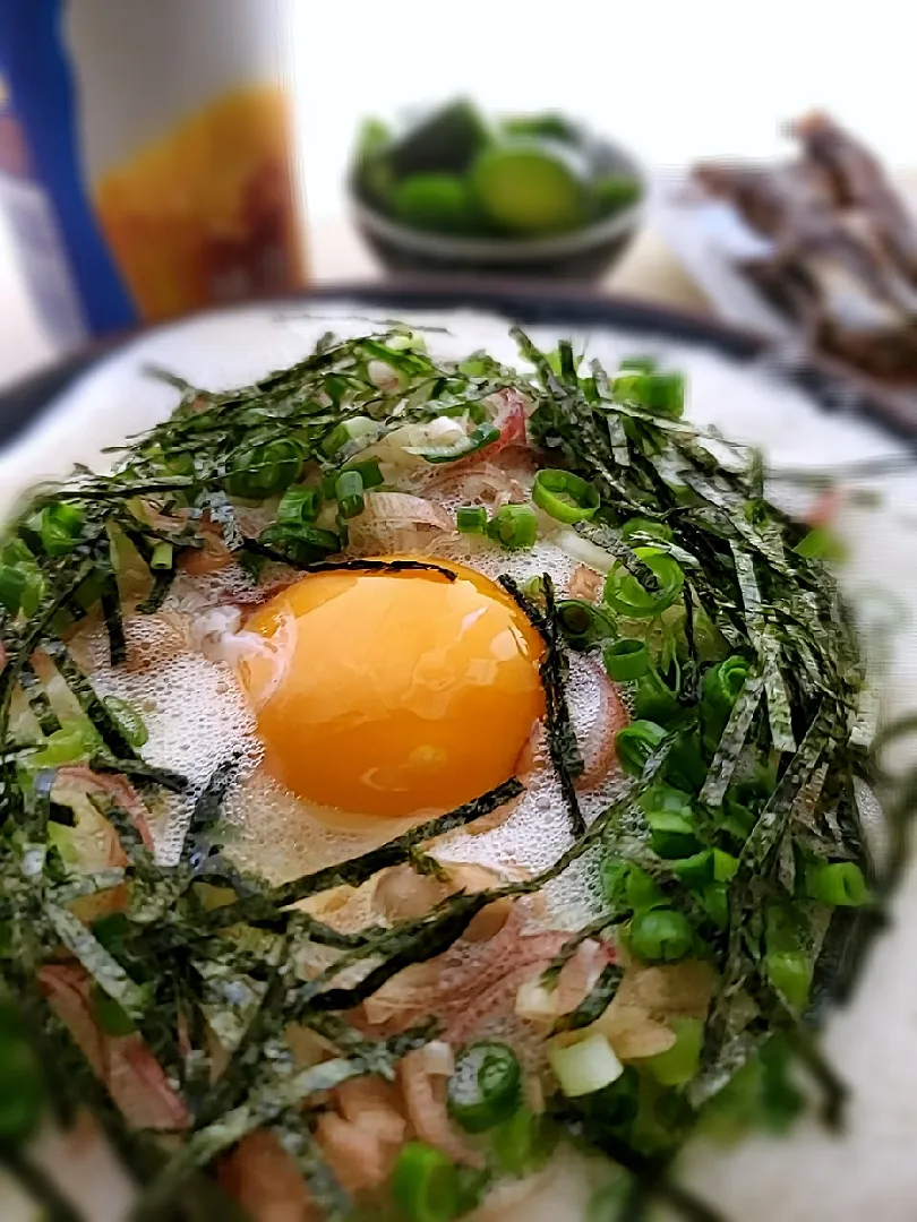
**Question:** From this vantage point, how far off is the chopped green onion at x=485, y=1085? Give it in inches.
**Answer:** 8.3

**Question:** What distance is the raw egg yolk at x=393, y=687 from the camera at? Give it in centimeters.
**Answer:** 24.0

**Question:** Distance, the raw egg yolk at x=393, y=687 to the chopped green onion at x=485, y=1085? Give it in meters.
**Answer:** 0.055

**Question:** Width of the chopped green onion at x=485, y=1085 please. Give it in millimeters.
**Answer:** 8

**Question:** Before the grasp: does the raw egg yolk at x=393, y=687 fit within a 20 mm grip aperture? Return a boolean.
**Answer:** False

